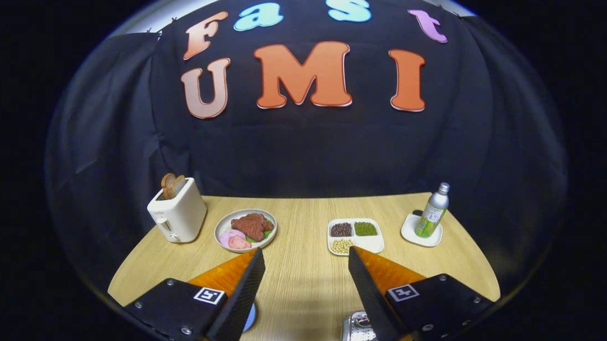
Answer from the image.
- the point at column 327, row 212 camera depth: 0.617 metres
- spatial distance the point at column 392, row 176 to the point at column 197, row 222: 0.783 metres
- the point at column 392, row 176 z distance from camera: 0.707 metres
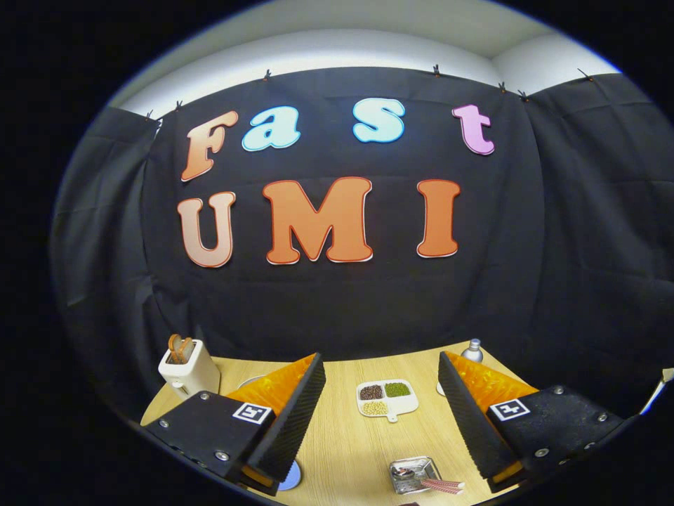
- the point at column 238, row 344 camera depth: 0.856 metres
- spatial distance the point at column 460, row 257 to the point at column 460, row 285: 0.122 metres
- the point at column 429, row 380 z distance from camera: 0.531 metres
